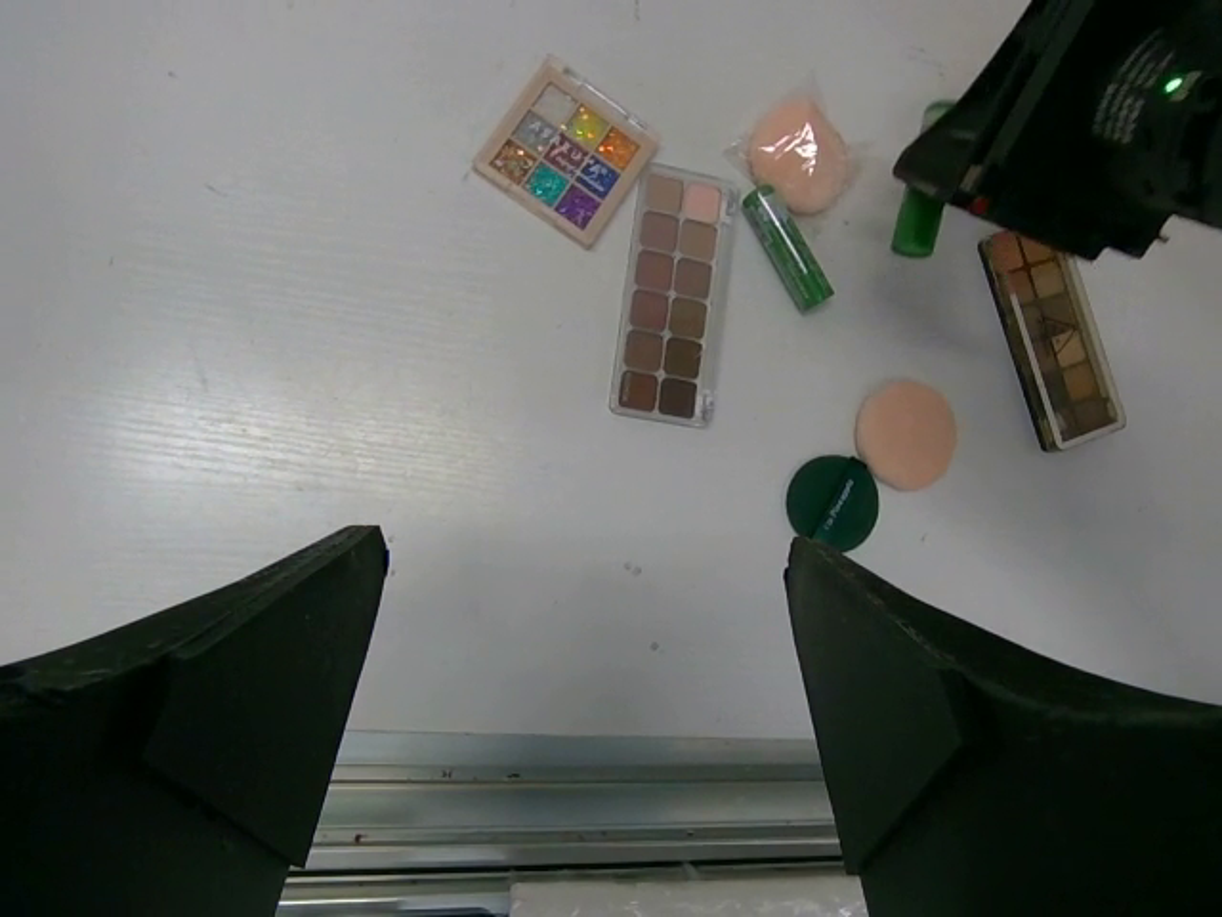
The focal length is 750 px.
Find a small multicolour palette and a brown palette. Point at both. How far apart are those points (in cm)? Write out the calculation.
Small multicolour palette: at (566, 153), depth: about 37.7 cm
Brown palette: at (1075, 409), depth: about 42.9 cm
Difference across the image: about 31.7 cm
Depth difference = 42.9 - 37.7 = 5.2 cm
Straight-line distance = sqrt(difference across the image^2 + depth difference^2) = sqrt(31.7^2 + 5.2^2) = 32.1 cm
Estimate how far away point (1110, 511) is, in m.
0.435
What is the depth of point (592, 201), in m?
0.378
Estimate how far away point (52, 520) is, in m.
0.325
